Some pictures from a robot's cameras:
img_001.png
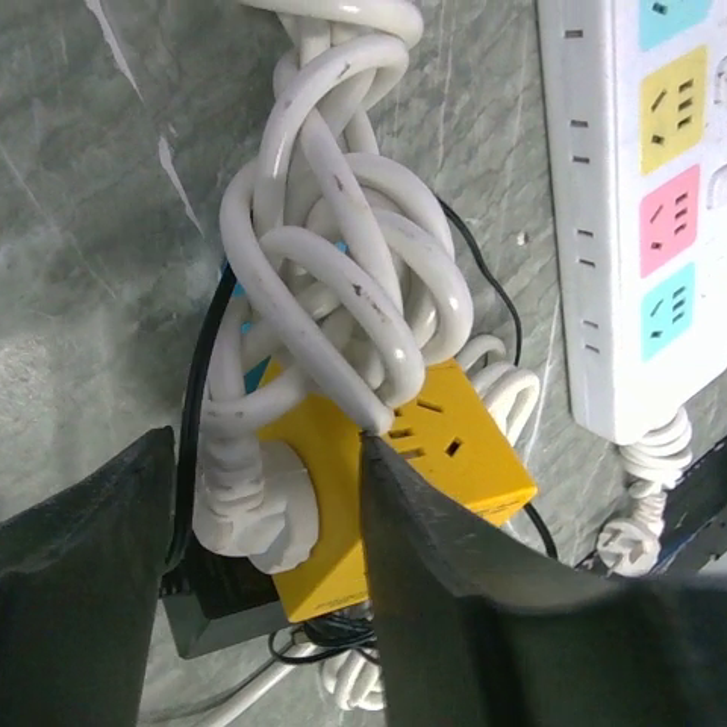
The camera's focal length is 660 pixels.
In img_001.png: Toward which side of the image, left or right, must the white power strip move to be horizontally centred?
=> left
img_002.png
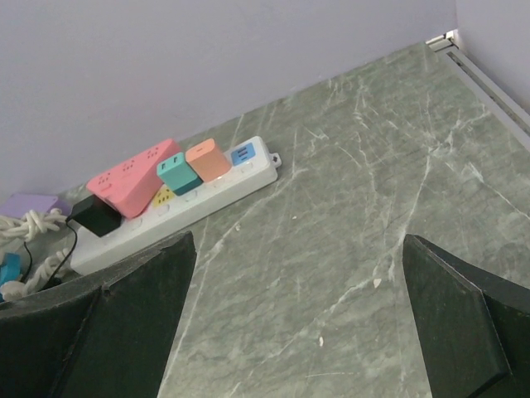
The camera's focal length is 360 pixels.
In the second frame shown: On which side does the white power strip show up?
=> left
